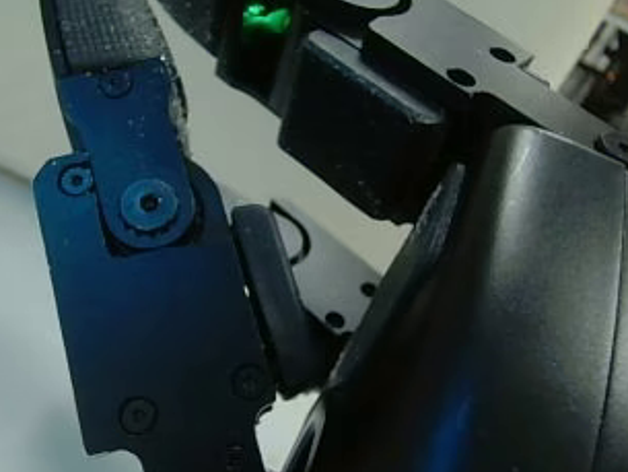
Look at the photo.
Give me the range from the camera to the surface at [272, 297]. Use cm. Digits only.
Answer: 8.1
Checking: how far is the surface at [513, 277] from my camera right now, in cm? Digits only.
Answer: 6.0
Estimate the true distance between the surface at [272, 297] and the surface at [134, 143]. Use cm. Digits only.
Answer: 2.6
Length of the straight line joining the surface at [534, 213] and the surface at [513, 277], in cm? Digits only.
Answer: 1.0
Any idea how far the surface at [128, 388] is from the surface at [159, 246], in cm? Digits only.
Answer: 1.7
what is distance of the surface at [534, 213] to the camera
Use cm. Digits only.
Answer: 6.6
